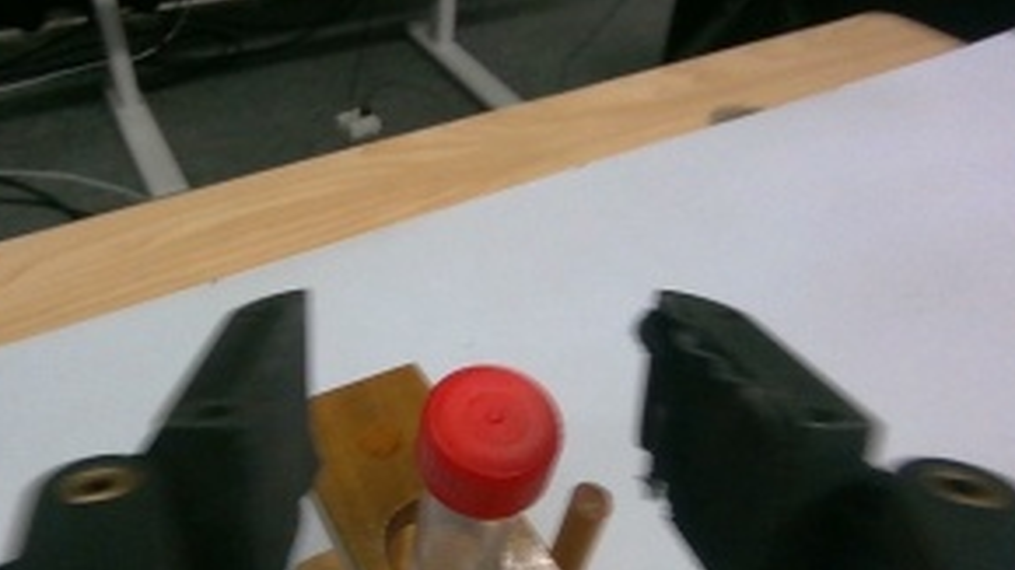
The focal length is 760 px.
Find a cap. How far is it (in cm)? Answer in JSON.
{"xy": [488, 421], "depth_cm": 11.0}
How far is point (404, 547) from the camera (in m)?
0.147
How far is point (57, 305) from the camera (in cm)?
33.8
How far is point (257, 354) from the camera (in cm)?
8.9
